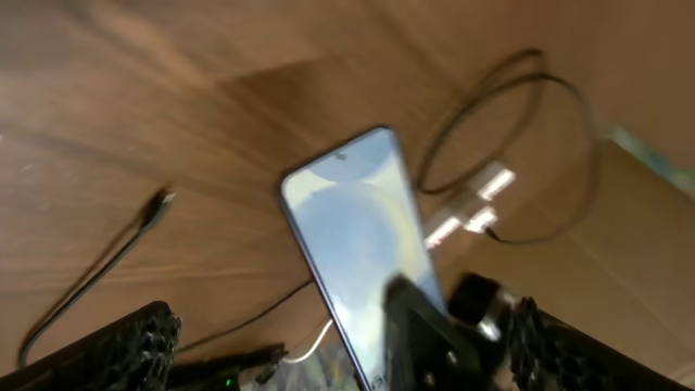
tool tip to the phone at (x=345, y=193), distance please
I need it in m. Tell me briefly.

Straight-line range from the fingertips to the phone: 0.097 m.

